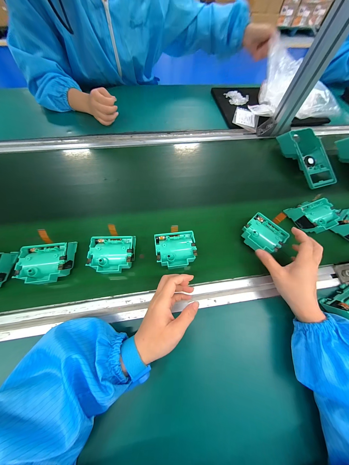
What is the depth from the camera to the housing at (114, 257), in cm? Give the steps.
Edge pixels: (86, 255), (134, 254)
Real size parallel to the image plane ≈ 8.7 cm
Apparent size = √((134 − 86)² + (255 − 254)²) = 48 px
Focal length ≈ 160 px
Distance from the camera = focal length × real size / apparent size = 160 × 8.7 / 48 = 29.0 cm
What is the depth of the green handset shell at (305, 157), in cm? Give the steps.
Edge pixels: (292, 130), (317, 188)
Real size parallel to the image plane ≈ 17.4 cm
Apparent size = √((317 − 292)² + (188 − 130)²) = 63 px
Distance from the camera = focal length × real size / apparent size = 160 × 17.4 / 63 = 44.2 cm
